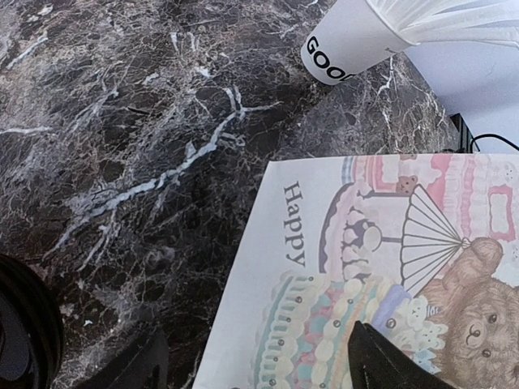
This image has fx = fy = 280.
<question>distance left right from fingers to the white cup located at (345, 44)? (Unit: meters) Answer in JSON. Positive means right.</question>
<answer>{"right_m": 0.083}</answer>
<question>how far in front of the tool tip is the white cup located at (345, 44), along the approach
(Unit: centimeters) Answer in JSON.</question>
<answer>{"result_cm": 20.1}</answer>
